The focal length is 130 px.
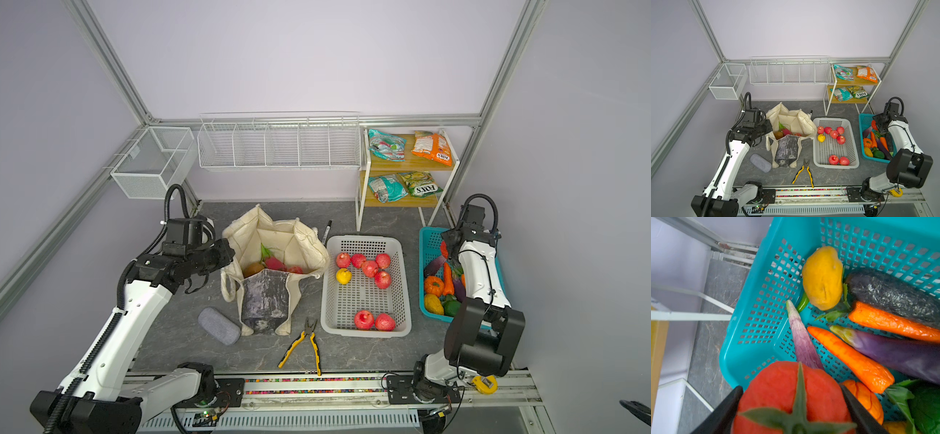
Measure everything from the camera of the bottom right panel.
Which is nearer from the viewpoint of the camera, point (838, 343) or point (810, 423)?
point (810, 423)

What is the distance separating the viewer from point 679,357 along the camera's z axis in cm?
38.7

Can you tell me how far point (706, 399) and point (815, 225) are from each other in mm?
499

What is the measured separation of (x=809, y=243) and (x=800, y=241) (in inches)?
0.61

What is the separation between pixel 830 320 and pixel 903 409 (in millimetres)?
145

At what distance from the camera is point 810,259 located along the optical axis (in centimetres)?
17.4

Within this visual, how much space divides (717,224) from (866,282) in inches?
14.02

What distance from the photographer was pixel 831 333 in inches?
8.58

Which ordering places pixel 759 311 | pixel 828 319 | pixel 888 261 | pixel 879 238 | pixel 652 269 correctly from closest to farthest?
pixel 879 238 → pixel 888 261 → pixel 759 311 → pixel 828 319 → pixel 652 269

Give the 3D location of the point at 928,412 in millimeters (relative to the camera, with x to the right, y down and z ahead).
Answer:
(149, 91, 153)

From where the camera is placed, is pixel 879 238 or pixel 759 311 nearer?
pixel 879 238

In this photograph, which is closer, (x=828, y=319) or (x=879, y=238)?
(x=879, y=238)

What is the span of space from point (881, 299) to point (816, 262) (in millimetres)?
91

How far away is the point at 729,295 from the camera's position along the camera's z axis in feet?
1.076

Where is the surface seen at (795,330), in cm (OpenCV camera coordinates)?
(0.0, 0.8, 22.6)

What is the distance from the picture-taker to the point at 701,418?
392mm

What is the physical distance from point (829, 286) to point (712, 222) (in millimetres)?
327

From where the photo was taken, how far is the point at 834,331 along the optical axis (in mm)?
213

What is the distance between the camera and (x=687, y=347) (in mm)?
401

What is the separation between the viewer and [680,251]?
316mm

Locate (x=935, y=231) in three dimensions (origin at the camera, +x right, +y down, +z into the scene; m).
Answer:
(0.112, -0.071, 0.104)

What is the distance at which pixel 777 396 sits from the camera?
68mm

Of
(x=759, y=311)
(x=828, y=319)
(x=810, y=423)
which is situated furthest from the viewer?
(x=828, y=319)
